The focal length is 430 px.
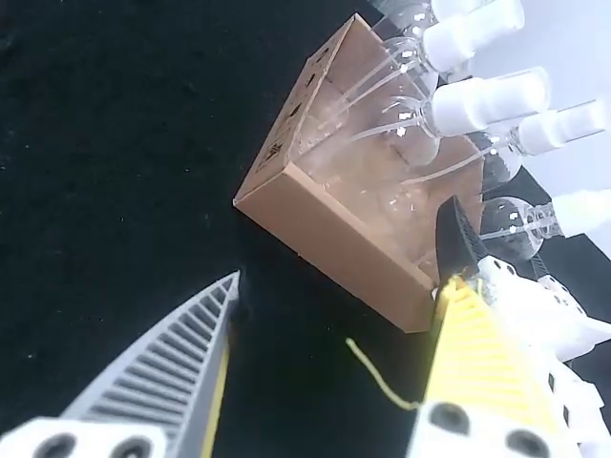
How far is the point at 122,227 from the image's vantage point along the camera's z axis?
206 millimetres

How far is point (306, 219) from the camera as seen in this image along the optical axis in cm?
23.0

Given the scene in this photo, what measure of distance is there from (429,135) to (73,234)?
168 mm

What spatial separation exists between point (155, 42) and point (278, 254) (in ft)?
0.473

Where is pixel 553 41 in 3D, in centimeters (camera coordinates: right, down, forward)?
(34.3, -24.2, 57.6)

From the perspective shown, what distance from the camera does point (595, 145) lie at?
586 mm

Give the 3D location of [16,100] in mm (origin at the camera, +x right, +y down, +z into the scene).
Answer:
(-126, -56, 197)

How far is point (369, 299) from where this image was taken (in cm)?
27.3

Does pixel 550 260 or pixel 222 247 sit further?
pixel 550 260

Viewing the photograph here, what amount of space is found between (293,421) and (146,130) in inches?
6.70

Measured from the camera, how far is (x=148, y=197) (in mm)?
219

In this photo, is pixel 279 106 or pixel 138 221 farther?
pixel 279 106

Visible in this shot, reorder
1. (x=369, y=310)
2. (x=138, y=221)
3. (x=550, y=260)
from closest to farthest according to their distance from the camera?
(x=138, y=221) < (x=369, y=310) < (x=550, y=260)

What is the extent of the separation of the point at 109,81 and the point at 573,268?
528 mm

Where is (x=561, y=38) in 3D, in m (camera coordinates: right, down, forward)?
(0.349, -0.242, 0.567)

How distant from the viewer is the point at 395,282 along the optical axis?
0.251m

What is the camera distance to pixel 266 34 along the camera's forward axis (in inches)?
12.64

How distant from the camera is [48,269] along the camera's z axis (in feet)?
0.593

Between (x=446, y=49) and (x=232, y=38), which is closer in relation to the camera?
(x=446, y=49)

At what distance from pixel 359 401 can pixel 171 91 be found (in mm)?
209

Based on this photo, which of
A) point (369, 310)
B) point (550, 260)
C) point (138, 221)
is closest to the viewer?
point (138, 221)

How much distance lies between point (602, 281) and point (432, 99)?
508 millimetres

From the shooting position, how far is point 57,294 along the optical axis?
0.180 meters
